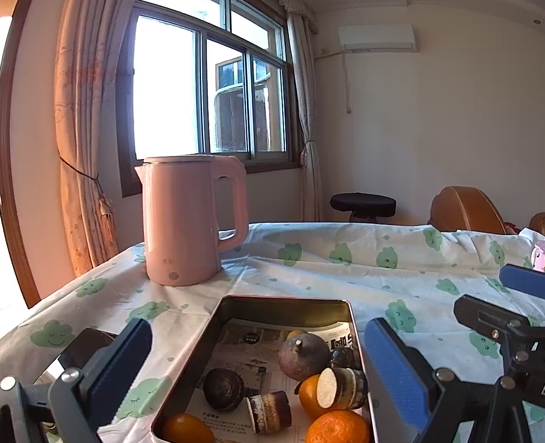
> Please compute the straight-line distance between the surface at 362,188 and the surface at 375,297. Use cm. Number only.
235.0
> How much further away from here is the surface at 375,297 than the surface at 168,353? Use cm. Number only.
10.4
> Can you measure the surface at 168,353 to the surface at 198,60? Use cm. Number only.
161.8
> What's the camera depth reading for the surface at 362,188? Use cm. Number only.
252.6
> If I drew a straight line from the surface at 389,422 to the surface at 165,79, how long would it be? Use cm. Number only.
157.8
